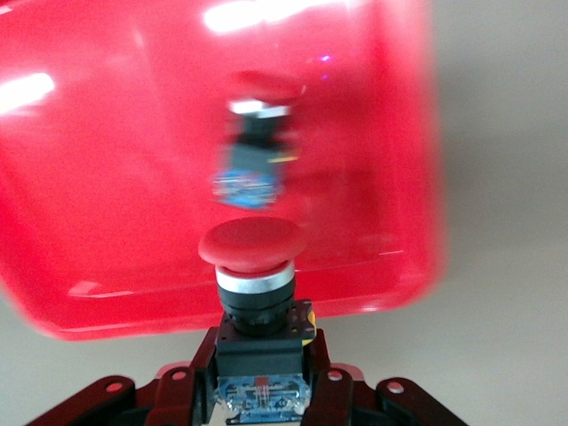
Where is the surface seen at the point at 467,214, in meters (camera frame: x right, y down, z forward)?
(0.121, -0.002, 0.229)

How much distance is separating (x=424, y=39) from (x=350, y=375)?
177mm

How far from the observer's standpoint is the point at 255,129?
0.198 meters

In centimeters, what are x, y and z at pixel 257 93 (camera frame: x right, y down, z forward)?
(-1.8, -7.7, 21.3)

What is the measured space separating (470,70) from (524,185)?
0.082m

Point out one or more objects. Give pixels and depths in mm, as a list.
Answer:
- red button (254, 265): 127 mm

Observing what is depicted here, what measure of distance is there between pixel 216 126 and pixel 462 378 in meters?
0.287

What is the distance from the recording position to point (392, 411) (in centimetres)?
10.1

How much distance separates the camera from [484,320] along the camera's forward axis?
0.264m

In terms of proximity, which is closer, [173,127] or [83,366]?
[173,127]

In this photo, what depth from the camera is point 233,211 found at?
0.250 meters

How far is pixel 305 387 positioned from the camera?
139mm

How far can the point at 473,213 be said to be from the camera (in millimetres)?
228

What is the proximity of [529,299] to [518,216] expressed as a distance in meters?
0.071

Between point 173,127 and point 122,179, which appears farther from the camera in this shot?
point 122,179

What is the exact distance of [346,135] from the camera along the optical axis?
0.709 ft

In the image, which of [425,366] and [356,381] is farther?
[425,366]

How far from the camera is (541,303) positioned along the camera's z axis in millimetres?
251
